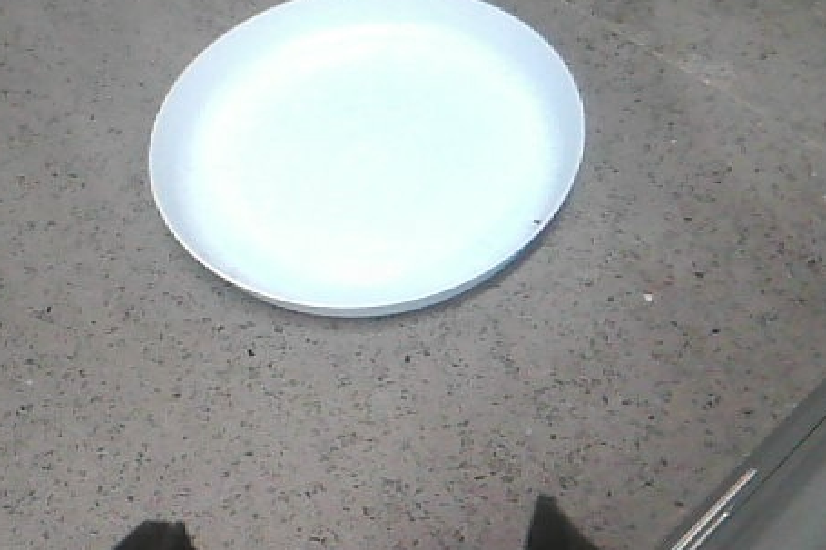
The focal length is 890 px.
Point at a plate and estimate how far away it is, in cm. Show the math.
Position in the image: (367, 149)
Edge pixels: (147, 153), (583, 153)
Size in the image = 583 − 147 = 436 px
Real size ≈ 18.2 cm
Distance = focal length × real size / size in the image = 890 × 18.2 / 436 = 37.2 cm
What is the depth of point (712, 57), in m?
0.400
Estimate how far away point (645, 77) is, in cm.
39.8
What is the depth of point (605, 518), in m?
0.300
